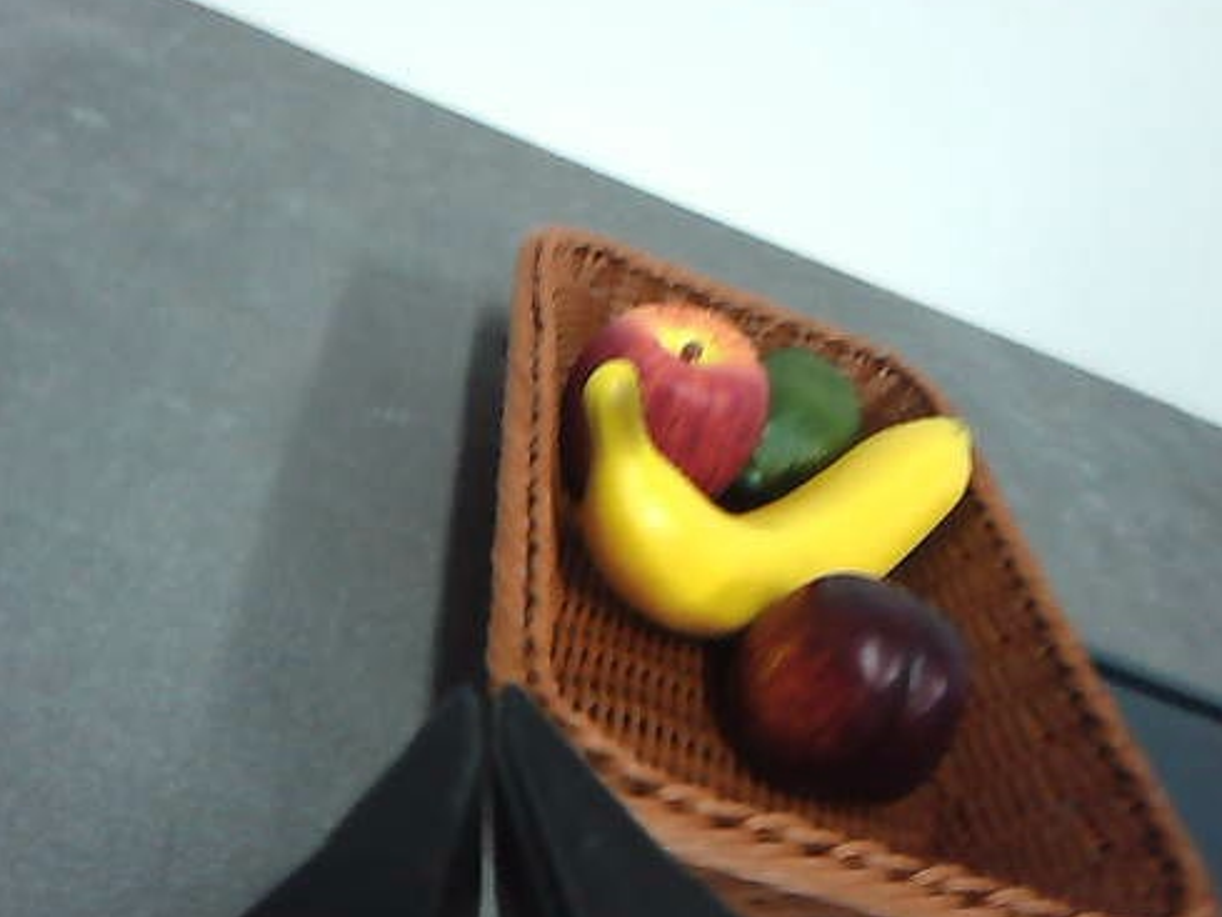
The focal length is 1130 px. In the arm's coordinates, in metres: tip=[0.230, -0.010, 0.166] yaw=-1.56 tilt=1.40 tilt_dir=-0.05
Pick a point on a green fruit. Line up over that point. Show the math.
Green fruit: at (808, 421)
Spot straight below the gripper: below the image
Gap right in the image: about 0.150 m
Gap up in the image: about 0.272 m
Image right, in the arm's axes = (cos(yaw), sin(yaw)) = (cos(-1.56), sin(-1.56)) = (0.011, -1.000)
Image up, in the arm's axes = (-sin(yaw), cos(yaw)) = (1.000, 0.011)
Move = gap right * image right + gap up * image up = 0.150 * (0.011, -1.000) + 0.272 * (1.000, 0.011) = (0.274, -0.147) m
New position = tip + move = (0.230, -0.010) + (0.274, -0.147) = (0.504, -0.157) m
Length of the move = sqrt(0.274^2 + (-0.147)^2) = 0.311 m
Lined up before the move (within 0.02 m)? 0.311 >= 0.02, so no
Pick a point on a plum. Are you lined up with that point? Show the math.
Plum: at (843, 685)
Spot straight below the gripper: below the image
Gap right in the image: about 0.128 m
Gap up in the image: about 0.135 m
Image right, in the arm's axes = (cos(yaw), sin(yaw)) = (cos(-1.56), sin(-1.56)) = (0.011, -1.000)
Image up, in the arm's axes = (-sin(yaw), cos(yaw)) = (1.000, 0.011)
Move = gap right * image right + gap up * image up = 0.128 * (0.011, -1.000) + 0.135 * (1.000, 0.011) = (0.136, -0.127) m
New position = tip + move = (0.230, -0.010) + (0.136, -0.127) = (0.366, -0.137) m
Length of the move = sqrt(0.136^2 + (-0.127)^2) = 0.186 m
Lined up (within 0.02 m)? 0.186 >= 0.02, so no
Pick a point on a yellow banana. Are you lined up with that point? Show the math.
Yellow banana: at (743, 535)
Spot straight below the gripper: below the image
Gap right in the image: about 0.110 m
Gap up in the image: about 0.192 m
Image right, in the arm's axes = (cos(yaw), sin(yaw)) = (cos(-1.56), sin(-1.56)) = (0.011, -1.000)
Image up, in the arm's axes = (-sin(yaw), cos(yaw)) = (1.000, 0.011)
Move = gap right * image right + gap up * image up = 0.110 * (0.011, -1.000) + 0.192 * (1.000, 0.011) = (0.193, -0.108) m
New position = tip + move = (0.230, -0.010) + (0.193, -0.108) = (0.423, -0.118) m
Length of the move = sqrt(0.193^2 + (-0.108)^2) = 0.221 m
Lined up (within 0.02 m)? 0.221 >= 0.02, so no
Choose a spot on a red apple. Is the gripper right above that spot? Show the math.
Red apple: at (680, 383)
Spot straight below the gripper: below the image
Gap right in the image: about 0.087 m
Gap up in the image: about 0.238 m
Image right, in the arm's axes = (cos(yaw), sin(yaw)) = (cos(-1.56), sin(-1.56)) = (0.011, -1.000)
Image up, in the arm's axes = (-sin(yaw), cos(yaw)) = (1.000, 0.011)
Move = gap right * image right + gap up * image up = 0.087 * (0.011, -1.000) + 0.238 * (1.000, 0.011) = (0.239, -0.084) m
New position = tip + move = (0.230, -0.010) + (0.239, -0.084) = (0.469, -0.094) m
Length of the move = sqrt(0.239^2 + (-0.084)^2) = 0.253 m
Lined up (within 0.02 m)? 0.253 >= 0.02, so no
